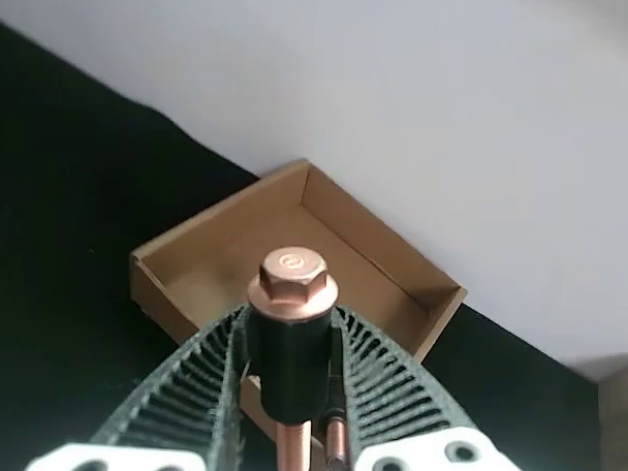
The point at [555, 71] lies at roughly 10.5in from the camera.
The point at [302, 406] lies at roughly 5.2in from the camera.
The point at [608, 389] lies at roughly 13.7in from the camera.
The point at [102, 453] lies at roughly 3.0in from the camera.
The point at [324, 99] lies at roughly 13.4in from the camera.
